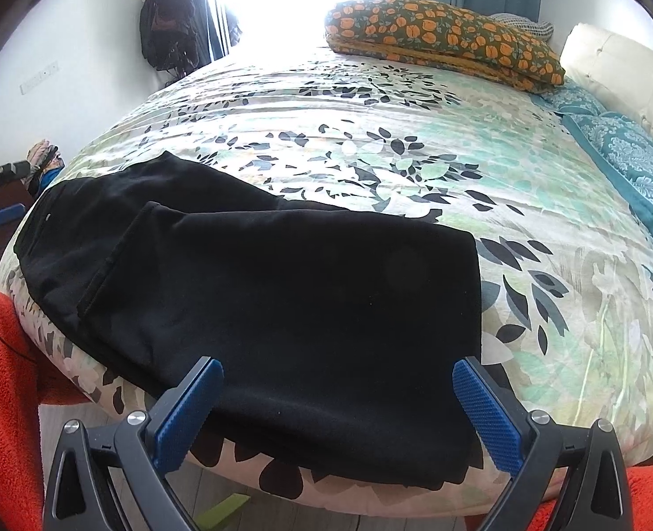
**Question:** Quick one: depth of the bed at (421, 153) in mm? A rough figure will do. Answer in JSON.
**Answer:** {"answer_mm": 334}

**Question:** camera to the spot at (310, 168) distance pls
[mm] A rough figure will do. Answer in JSON.
**Answer:** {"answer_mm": 301}

**Question:** Say the depth of the hems at (111, 259). [mm] A rough figure will do. Answer in JSON.
**Answer:** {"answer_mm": 179}

